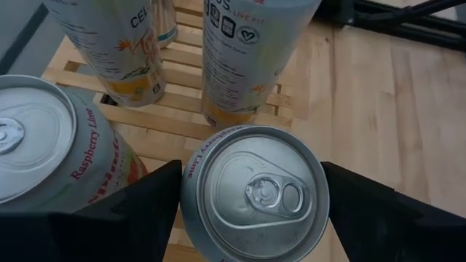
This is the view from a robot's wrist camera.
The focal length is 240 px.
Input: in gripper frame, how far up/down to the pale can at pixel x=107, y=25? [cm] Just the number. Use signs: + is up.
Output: 6.7
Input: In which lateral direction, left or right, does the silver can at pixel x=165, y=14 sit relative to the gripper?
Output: left
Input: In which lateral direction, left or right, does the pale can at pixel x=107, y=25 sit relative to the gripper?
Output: left
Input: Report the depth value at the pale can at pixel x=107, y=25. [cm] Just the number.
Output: 13.1
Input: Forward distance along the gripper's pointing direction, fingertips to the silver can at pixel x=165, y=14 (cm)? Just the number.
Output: 15.2
